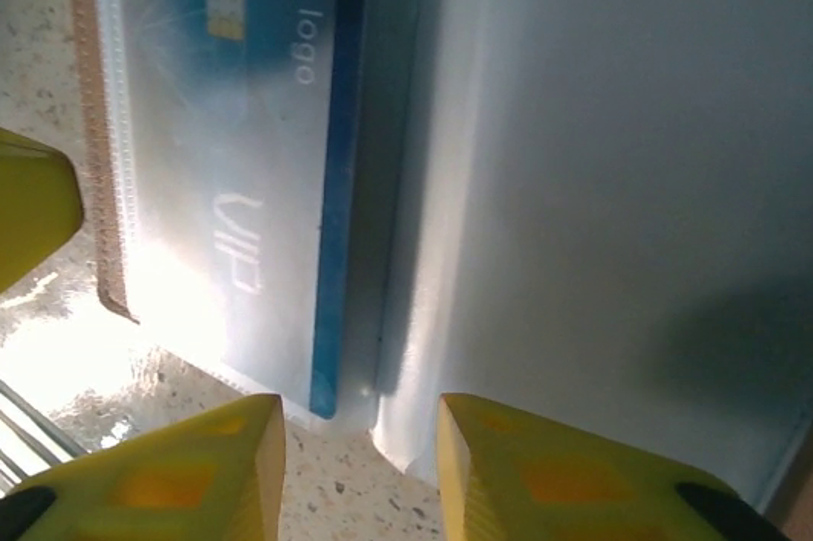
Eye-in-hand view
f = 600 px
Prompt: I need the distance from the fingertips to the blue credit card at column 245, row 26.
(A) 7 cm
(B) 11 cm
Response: A

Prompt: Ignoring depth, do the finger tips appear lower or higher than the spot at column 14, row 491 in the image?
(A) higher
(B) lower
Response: A

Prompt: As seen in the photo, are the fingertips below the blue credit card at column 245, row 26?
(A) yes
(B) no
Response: A

